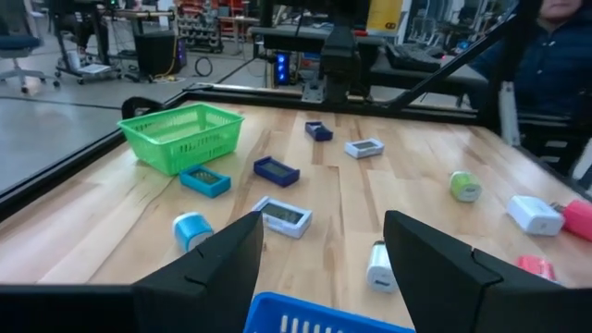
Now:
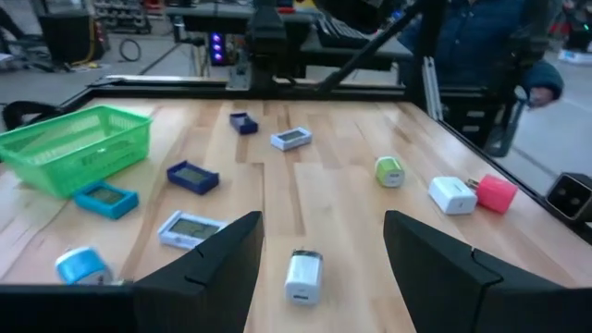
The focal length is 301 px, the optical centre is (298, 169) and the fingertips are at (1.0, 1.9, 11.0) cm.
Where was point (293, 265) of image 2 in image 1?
[375, 253]
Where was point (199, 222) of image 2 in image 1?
[285, 208]
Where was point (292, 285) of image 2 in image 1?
[376, 269]
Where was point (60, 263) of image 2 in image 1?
[177, 222]
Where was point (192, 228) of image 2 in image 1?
[279, 212]
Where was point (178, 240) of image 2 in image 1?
[267, 219]
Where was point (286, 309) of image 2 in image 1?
[367, 293]
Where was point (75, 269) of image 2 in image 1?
[190, 228]
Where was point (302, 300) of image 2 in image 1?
[383, 285]
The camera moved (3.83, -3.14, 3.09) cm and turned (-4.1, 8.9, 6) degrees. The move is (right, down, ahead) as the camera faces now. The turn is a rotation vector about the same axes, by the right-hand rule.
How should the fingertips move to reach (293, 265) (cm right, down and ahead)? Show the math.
Match in image 1: (375, 253)
Lens distortion: small
Without the rotation = (375, 253) rotated by (4.1, -8.9, -6) degrees = (333, 222)
Parallax in y = 222 - 265 = -43 px
Pixels from centre = 222 - 169 = 53 px
Depth = (focal length * move down - pixels from centre * move ahead) / parallax = (301 * (-3.14) - 53 * 3.09) / (-43) = (-945.14 - 163.77) / (-43) = -1108.91 / (-43) = 25.8 cm
Right of the camera = (x - centre x) * depth / focal length = (293 - 298) * 25.8 / 301 = -0.4 cm
Down from the camera = (y - centre y) * depth / focal length = (265 - 169) * 25.8 / 301 = 8.2 cm
Offset = (right, down, depth) - fingertips = (-0.4, 8.2, 25.8) - (1.0, 1.9, 11.0) = (-1.4, 6.3, 14.8) cm
Would closing now pinch that exact spot? no
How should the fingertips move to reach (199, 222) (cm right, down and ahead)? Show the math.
Match in image 1: (285, 208)
Lens distortion: small
Without the rotation = (285, 208) rotated by (4.1, -8.9, -6) degrees = (241, 190)
Parallax in x = 241 - 199 = 42 px
Pixels from centre = 241 - 298 = -57 px
Depth = (focal length * move right - pixels from centre * move ahead) / parallax = (301 * 3.83 - (-57) * 3.09) / 42 = (1152.83 - (-176.13)) / 42 = 1328.96 / 42 = 31.6 cm
Right of the camera = (x - centre x) * depth / focal length = (199 - 298) * 31.6 / 301 = -10.4 cm
Down from the camera = (y - centre y) * depth / focal length = (222 - 169) * 31.6 / 301 = 5.6 cm
Offset = (right, down, depth) - fingertips = (-10.4, 5.6, 31.6) - (1.0, 1.9, 11.0) = (-11.4, 3.7, 20.6) cm
Would closing now pinch that exact spot? no
